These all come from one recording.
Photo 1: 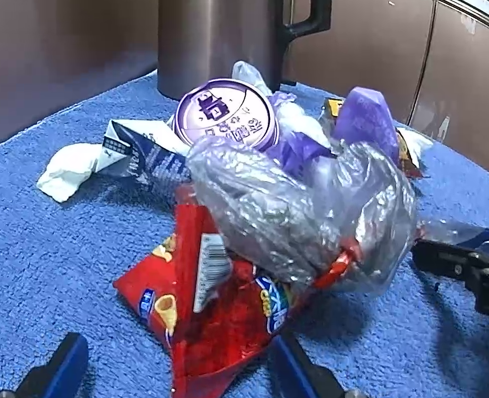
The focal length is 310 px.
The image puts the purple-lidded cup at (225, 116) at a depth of 21.9 centimeters.
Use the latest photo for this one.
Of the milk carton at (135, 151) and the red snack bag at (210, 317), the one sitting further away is the milk carton.
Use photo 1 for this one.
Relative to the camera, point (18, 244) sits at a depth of 15.3 centimeters.
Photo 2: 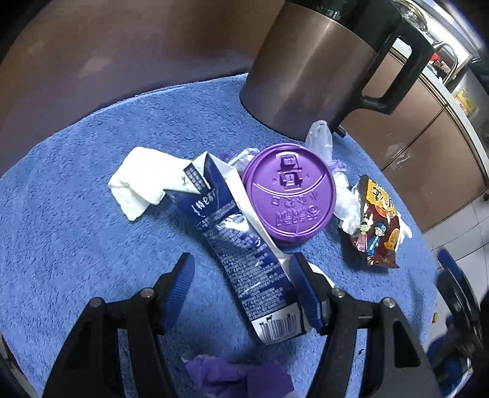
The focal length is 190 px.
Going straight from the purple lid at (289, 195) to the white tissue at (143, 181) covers 11.1 centimeters.
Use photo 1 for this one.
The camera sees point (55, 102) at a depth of 31.6 centimeters.
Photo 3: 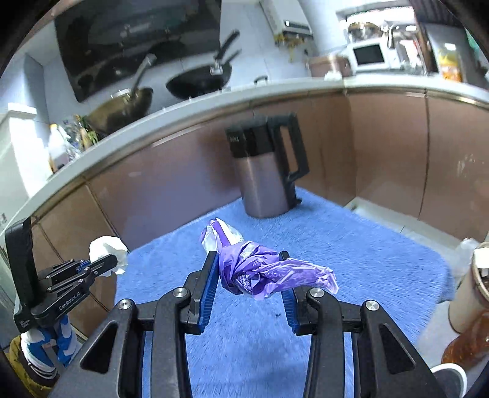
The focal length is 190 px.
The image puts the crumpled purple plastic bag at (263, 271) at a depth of 9.2 centimeters.
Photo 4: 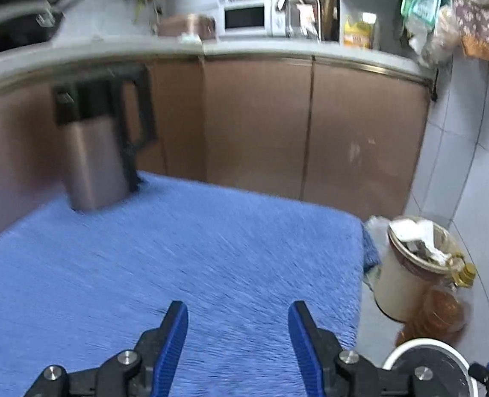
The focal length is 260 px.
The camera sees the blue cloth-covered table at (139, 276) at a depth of 27.7 centimeters.
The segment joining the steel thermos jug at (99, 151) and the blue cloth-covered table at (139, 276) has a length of 24.1 centimeters.
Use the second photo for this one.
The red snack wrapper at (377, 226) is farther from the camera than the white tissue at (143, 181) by 2.7 centimeters.
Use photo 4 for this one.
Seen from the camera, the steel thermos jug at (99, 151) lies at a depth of 39.2 centimeters.
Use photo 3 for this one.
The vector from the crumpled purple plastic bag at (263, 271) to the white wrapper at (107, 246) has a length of 22.5 centimeters.
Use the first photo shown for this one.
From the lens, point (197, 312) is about 9.2 centimeters away.
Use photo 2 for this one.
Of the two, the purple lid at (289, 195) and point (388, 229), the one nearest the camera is the purple lid at (289, 195).
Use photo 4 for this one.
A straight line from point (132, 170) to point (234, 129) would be 69.2 centimeters long.
